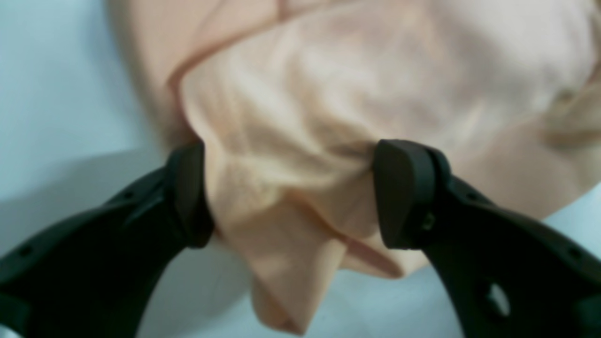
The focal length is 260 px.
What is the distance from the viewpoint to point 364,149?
0.11m

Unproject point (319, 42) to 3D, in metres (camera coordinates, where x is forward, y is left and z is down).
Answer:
(0.108, -0.006, -0.055)

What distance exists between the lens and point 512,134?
131mm

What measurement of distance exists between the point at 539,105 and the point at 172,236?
0.18 metres

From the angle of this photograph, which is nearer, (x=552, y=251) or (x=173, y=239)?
(x=552, y=251)

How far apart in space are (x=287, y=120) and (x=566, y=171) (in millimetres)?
147

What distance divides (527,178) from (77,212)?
0.22 m

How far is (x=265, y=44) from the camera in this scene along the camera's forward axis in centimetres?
10.3

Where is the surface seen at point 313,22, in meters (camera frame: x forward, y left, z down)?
(0.107, -0.003, -0.063)

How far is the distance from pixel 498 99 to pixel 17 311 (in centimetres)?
17.6

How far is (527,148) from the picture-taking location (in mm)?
132

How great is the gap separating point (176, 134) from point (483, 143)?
0.15 metres

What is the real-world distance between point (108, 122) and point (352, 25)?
0.385ft

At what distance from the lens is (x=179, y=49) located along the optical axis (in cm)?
10.0

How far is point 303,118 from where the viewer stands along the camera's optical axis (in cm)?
10.5

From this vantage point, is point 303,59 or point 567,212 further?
point 567,212

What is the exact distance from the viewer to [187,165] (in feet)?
0.27

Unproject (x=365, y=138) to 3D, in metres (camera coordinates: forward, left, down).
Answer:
(0.109, -0.025, -0.014)

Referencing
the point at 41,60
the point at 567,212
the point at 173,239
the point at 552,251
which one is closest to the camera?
the point at 552,251

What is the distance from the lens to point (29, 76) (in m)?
0.11

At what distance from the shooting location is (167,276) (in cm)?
12.9

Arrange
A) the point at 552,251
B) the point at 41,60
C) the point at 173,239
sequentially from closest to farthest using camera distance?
the point at 552,251 < the point at 173,239 < the point at 41,60

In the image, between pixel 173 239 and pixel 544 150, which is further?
pixel 544 150
